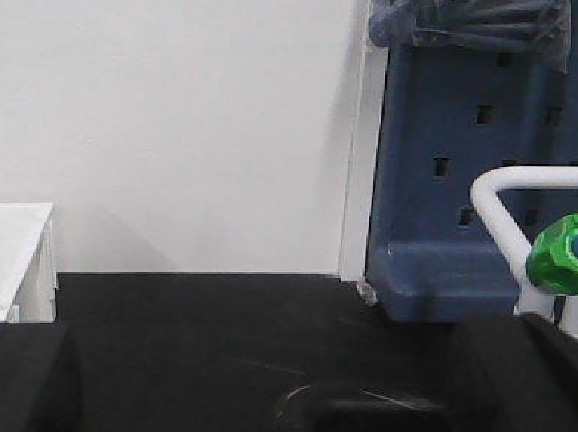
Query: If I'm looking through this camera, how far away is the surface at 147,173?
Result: 738 mm
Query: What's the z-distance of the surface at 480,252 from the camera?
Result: 767 mm
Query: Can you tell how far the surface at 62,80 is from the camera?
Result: 685 mm
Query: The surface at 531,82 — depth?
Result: 700 mm
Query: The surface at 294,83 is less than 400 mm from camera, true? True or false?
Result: False
